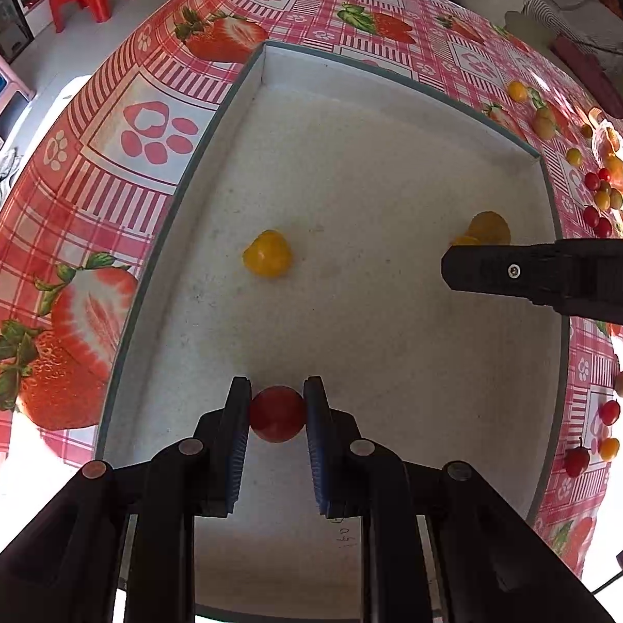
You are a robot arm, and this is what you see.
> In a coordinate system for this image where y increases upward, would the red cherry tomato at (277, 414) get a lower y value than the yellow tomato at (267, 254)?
yes
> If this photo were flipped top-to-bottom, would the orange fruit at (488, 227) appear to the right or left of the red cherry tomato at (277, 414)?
right
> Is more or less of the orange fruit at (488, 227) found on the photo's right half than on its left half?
more
